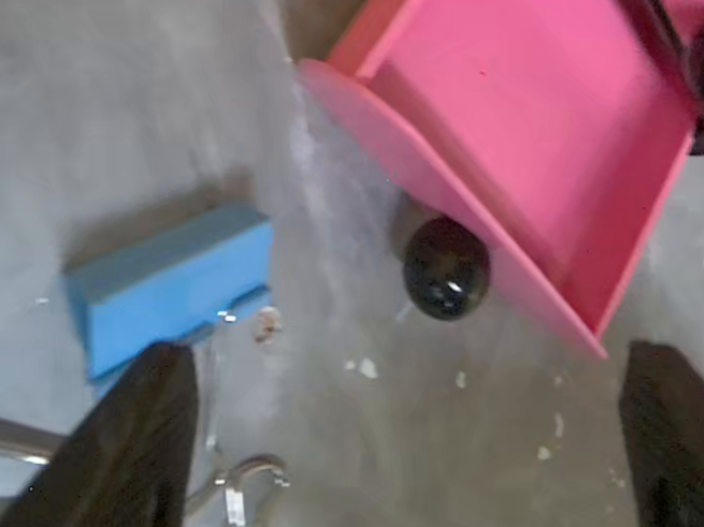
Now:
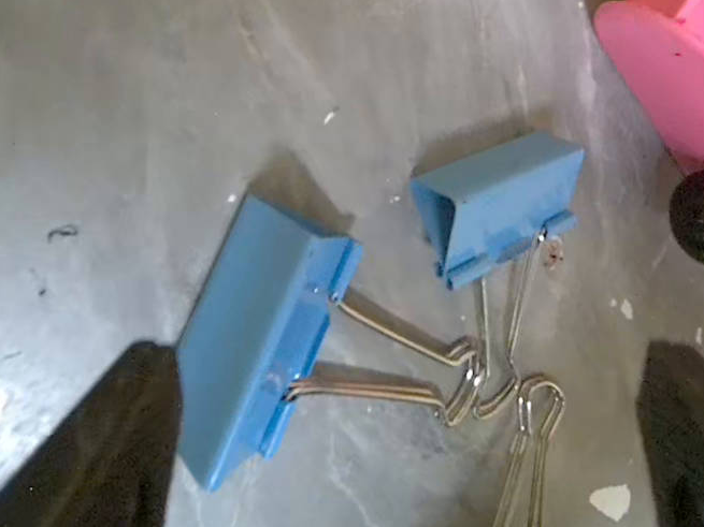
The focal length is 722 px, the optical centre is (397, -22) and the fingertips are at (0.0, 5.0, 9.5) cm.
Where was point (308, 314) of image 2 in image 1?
out of view
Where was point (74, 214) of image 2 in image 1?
out of view
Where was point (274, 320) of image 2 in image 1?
out of view
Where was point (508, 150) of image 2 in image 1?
[180, 233]
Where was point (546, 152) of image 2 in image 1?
[223, 231]
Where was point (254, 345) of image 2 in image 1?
out of view
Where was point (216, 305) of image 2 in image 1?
out of view
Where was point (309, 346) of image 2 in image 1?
out of view
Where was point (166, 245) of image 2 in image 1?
out of view
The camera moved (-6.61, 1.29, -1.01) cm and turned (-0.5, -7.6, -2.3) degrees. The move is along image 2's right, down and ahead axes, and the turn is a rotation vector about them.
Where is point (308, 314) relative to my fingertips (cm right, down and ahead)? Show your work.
In image 1: out of view, so can't triangulate
Depth ~ 16.9 cm
Right of the camera ~ -2.1 cm
Down from the camera ~ 7.4 cm
Offset = (right, down, depth) - fingertips = (-2.1, 7.4, 16.9) - (0.0, 5.0, 9.5) = (-2.1, 2.4, 7.4) cm
Between the fingers? no
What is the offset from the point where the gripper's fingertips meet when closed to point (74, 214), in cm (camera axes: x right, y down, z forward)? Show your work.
In image 1: out of view, so can't triangulate
Depth ~ 14.9 cm
Right of the camera ~ -6.7 cm
Down from the camera ~ 4.6 cm
Offset = (right, down, depth) - fingertips = (-6.7, 4.6, 14.9) - (0.0, 5.0, 9.5) = (-6.7, -0.4, 5.4) cm
Between the fingers? no
